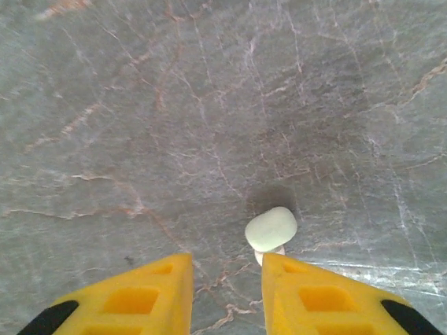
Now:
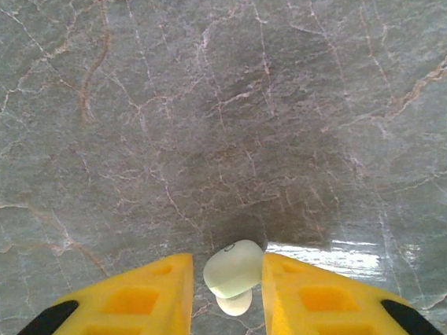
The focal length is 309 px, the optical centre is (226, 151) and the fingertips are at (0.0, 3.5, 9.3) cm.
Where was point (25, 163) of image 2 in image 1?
[112, 143]
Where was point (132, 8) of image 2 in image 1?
[198, 24]
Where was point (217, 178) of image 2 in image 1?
[259, 156]
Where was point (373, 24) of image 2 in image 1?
[385, 31]
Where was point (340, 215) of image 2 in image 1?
[360, 188]
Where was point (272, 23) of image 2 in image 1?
[304, 33]
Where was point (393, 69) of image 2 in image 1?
[402, 66]
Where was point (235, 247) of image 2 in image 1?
[272, 212]
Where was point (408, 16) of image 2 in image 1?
[414, 24]
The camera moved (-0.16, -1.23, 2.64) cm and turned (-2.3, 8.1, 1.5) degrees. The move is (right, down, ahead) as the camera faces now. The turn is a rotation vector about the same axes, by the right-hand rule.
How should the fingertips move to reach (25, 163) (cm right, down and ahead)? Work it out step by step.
In image 1: (112, 143)
Lens distortion: small
With the camera's turn undone = (112, 143) rotated by (2.3, -8.1, -1.5) degrees = (59, 133)
Parallax in x = 59 − 25 = 34 px
Pixels from centre = 59 − 226 = -167 px
Depth = (focal length × move right − pixels from centre × move ahead) / parallax = (309 × (-0.16) − (-167) × 2.64) / 34 = (-49.44 − (-440.88)) / 34 = 391.44 / 34 = 11.5 cm
Right of the camera = (x − centre x) × depth / focal length = (25 − 226) × 11.5 / 309 = -7.5 cm
Down from the camera = (y − centre y) × depth / focal length = (163 − 151) × 11.5 / 309 = 0.4 cm
Offset = (right, down, depth) − fingertips = (-7.5, 0.4, 11.5) − (0.0, 3.5, 9.3) = (-7.5, -3.1, 2.2) cm
Between the fingers? no
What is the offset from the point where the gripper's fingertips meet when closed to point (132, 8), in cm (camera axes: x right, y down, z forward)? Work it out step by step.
In image 1: (198, 24)
Lens distortion: small
With the camera's turn undone = (198, 24) rotated by (2.3, -8.1, -1.5) degrees = (148, 7)
Parallax in x = 148 − 132 = 16 px
Pixels from centre = 148 − 226 = -78 px
Depth = (focal length × move right − pixels from centre × move ahead) / parallax = (309 × (-0.16) − (-78) × 2.64) / 16 = (-49.44 − (-205.92)) / 16 = 156.48 / 16 = 9.8 cm
Right of the camera = (x − centre x) × depth / focal length = (132 − 226) × 9.8 / 309 = -3.0 cm
Down from the camera = (y − centre y) × depth / focal length = (8 − 151) × 9.8 / 309 = -4.5 cm
Offset = (right, down, depth) − fingertips = (-3.0, -4.5, 9.8) − (0.0, 3.5, 9.3) = (-3.0, -8.0, 0.5) cm
Between the fingers? no
